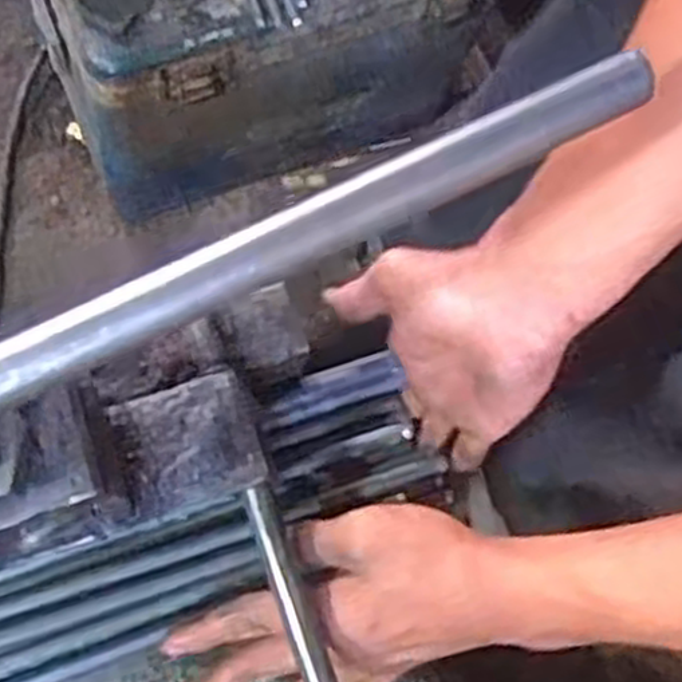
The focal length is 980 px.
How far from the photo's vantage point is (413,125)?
1.347m

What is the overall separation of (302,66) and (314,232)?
814 mm

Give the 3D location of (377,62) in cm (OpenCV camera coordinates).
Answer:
(4.0, -32.4, 113.0)

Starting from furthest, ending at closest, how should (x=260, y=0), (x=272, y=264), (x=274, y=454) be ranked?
(x=260, y=0), (x=274, y=454), (x=272, y=264)

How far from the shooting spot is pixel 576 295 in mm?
446

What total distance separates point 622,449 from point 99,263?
0.752 m

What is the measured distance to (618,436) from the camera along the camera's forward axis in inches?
31.74

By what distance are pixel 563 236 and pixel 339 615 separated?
208 millimetres

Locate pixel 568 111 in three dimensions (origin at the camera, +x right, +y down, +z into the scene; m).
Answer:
(0.070, -0.072, 0.314)

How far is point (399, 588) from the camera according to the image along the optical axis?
0.462 m

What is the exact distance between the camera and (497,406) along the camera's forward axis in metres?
0.494

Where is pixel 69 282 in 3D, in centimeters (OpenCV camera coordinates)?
(-36.7, -8.0, 127.8)

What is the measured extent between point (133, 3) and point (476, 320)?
623mm

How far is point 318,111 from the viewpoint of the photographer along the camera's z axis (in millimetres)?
1171

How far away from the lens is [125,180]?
3.821ft

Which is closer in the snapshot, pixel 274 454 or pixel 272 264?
pixel 272 264

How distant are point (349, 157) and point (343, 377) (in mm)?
852

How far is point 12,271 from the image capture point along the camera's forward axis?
1242 mm

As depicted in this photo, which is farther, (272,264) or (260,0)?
(260,0)

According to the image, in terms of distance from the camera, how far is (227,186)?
1.296 metres

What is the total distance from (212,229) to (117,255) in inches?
5.34

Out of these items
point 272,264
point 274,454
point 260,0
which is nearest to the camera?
point 272,264
